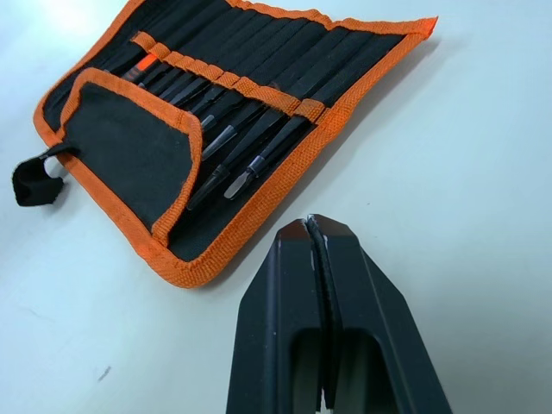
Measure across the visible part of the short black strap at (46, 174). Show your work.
Real size ≈ 2.4 cm
Edges: (37, 156), (57, 196)
Apparent size = sqrt((57 - 37)^2 + (196 - 156)^2) = 45 px
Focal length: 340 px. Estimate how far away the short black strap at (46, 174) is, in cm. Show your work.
Depth = focal length * real size / apparent size = 340 * 2.4 / 45 = 18.1 cm
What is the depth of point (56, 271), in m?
0.164
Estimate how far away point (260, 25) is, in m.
0.198
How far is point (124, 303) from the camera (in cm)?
13.8
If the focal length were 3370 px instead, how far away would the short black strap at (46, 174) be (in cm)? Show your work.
Depth = focal length * real size / apparent size = 3370 * 2.4 / 45 = 179.7 cm
